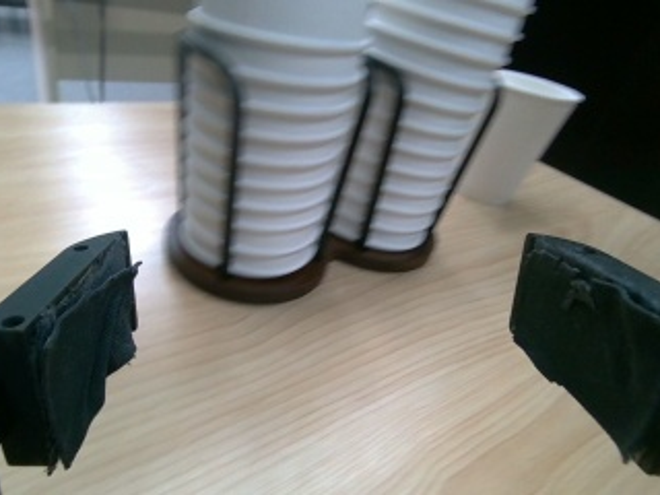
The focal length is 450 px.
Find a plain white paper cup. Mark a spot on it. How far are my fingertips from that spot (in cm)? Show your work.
Where the fingertips would meet: at (316, 277), depth ≈ 11.4 cm
Plain white paper cup: at (537, 102), depth ≈ 36.8 cm
Forward = object depth - fingertip depth = 36.8 - 11.4 = 25.4 cm
Right of the fingertips ≈ 20.5 cm
Down from the fingertips ≈ -12.8 cm
Total distance = √(forward² + right² + down²) = √(25.4² + 20.5² + (-12.8)²) = 35.1 cm
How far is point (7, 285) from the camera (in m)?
0.238
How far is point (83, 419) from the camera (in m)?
0.077
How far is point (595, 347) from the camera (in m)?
0.078
